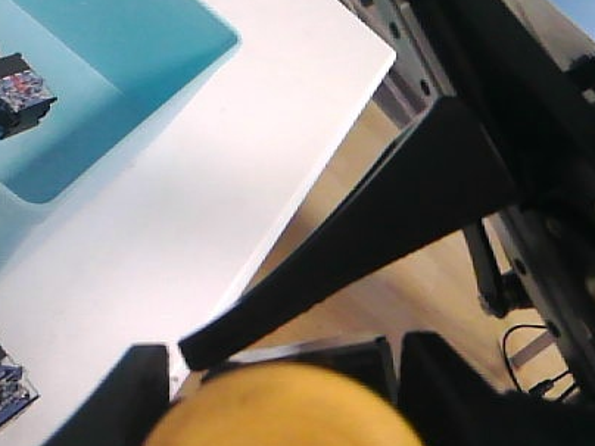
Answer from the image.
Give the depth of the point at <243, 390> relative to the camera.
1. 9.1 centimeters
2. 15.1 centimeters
1
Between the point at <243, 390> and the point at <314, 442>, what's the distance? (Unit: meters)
0.013 meters.
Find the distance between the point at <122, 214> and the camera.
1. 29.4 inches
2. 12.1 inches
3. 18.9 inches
3
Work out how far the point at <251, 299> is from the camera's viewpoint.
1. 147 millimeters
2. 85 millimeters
1
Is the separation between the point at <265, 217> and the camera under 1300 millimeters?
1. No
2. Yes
2
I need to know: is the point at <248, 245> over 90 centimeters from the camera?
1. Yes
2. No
2
